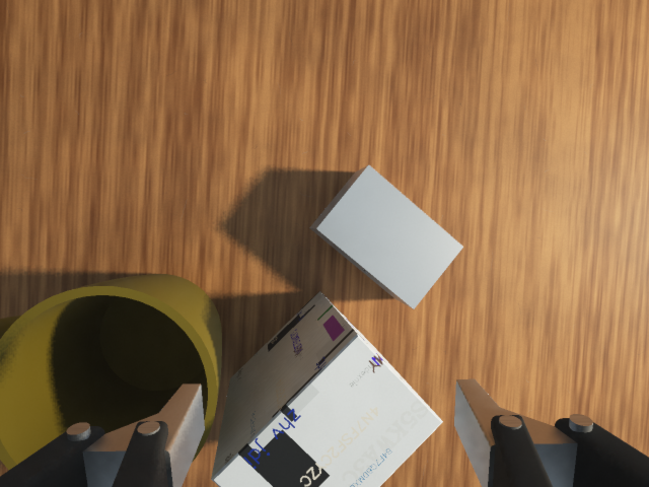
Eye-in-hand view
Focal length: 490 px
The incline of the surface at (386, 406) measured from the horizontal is 0 deg.
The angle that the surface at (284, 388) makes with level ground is 90 deg.
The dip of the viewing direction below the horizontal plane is 82 deg.
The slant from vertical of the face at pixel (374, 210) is 90 deg.
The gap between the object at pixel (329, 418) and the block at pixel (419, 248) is 2.8 cm.
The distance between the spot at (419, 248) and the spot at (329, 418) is 12.7 cm.
